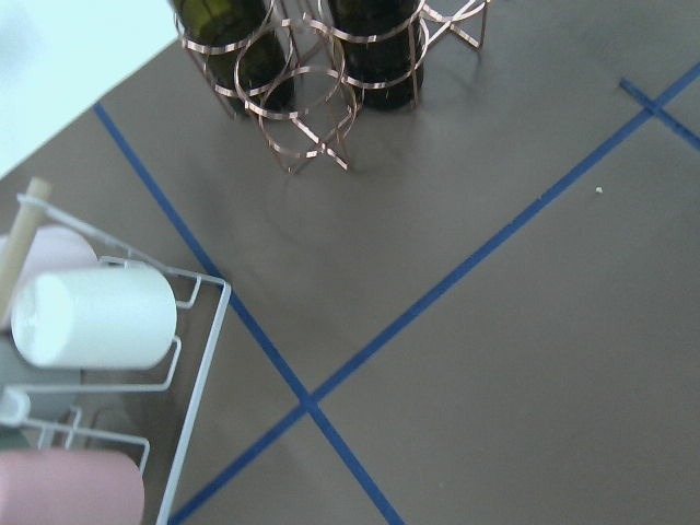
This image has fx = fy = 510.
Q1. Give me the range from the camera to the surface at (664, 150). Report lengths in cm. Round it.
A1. Maybe 42 cm.

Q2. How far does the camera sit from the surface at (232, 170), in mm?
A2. Looks like 454 mm.

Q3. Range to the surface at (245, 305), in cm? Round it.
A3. About 43 cm from the camera.

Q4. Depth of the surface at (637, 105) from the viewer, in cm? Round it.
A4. The surface at (637, 105) sits about 43 cm away.

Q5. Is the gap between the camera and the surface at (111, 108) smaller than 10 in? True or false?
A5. False

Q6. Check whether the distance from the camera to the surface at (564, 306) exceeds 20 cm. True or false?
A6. True

